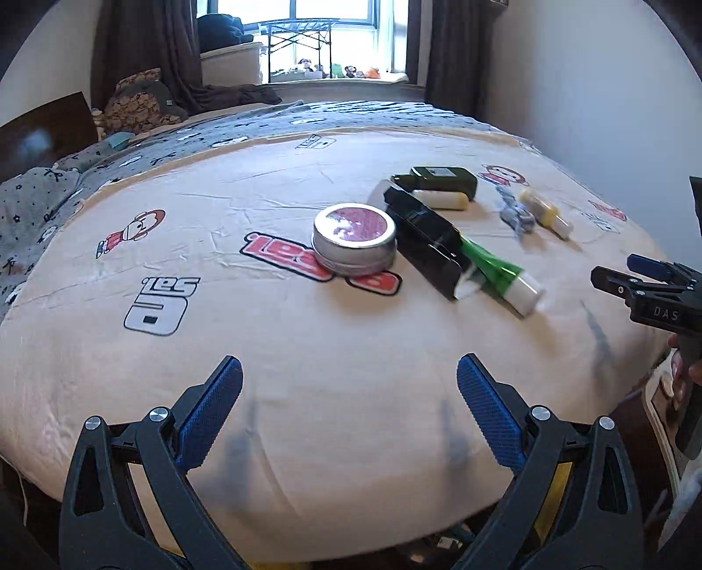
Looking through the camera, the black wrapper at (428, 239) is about 0.19 m away.
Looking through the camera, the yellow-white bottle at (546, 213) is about 0.26 m away.
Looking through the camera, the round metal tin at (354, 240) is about 0.19 m away.
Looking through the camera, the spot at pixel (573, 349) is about 0.15 m away.
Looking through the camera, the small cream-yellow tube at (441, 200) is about 0.28 m away.
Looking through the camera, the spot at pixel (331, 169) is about 0.37 m away.
